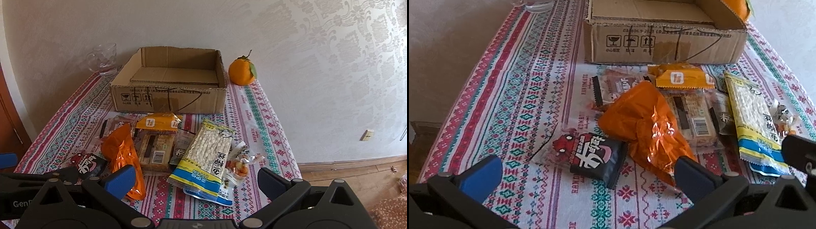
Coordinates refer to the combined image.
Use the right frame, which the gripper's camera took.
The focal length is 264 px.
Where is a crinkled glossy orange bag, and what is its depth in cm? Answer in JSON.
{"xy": [645, 130], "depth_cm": 25.6}
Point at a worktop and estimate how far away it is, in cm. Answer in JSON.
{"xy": [521, 77], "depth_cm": 36.6}
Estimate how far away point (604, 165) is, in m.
0.243
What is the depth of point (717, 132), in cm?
26.6
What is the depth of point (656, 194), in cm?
23.5
